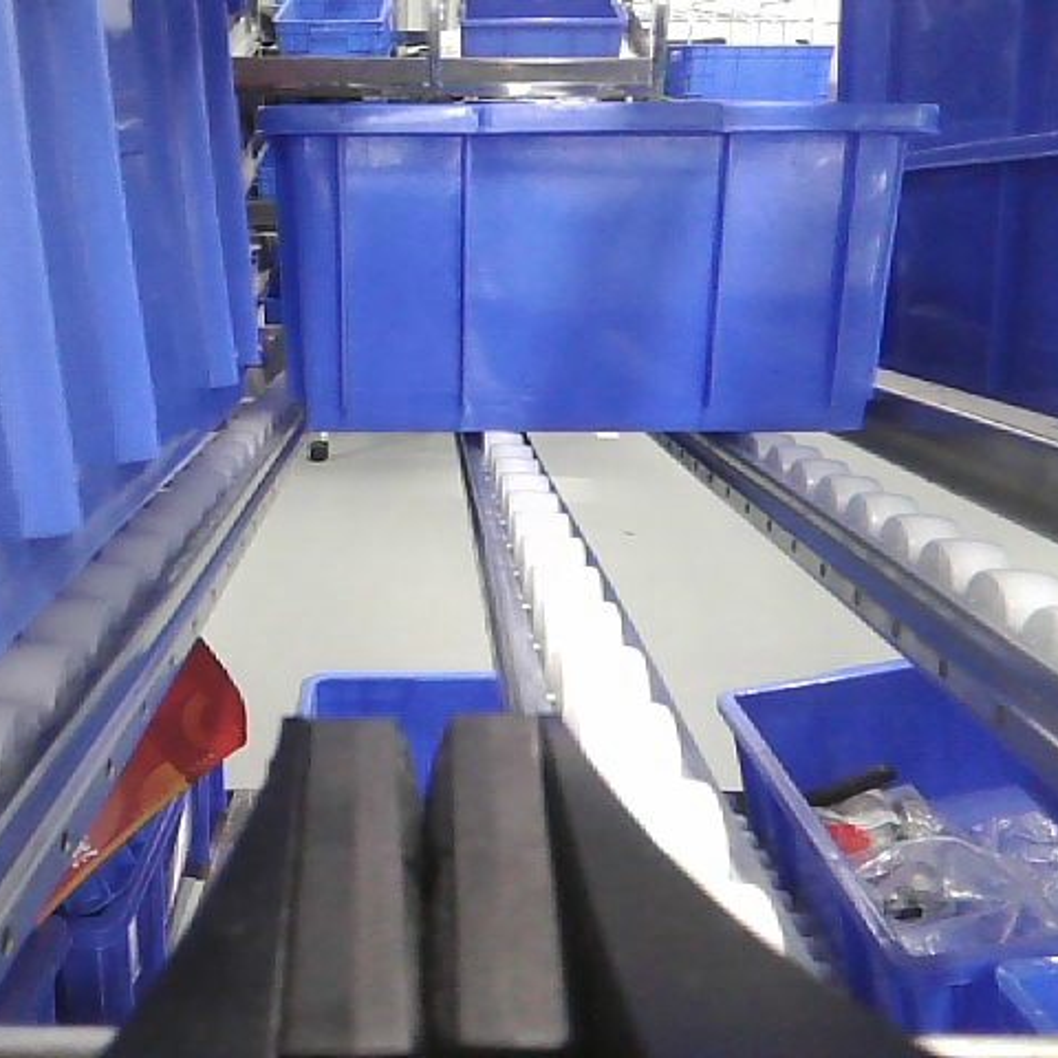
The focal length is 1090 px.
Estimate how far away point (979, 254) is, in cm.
68.8
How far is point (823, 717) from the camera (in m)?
1.01
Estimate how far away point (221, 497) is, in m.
0.55
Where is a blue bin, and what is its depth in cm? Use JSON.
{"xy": [503, 265], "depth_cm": 59.4}
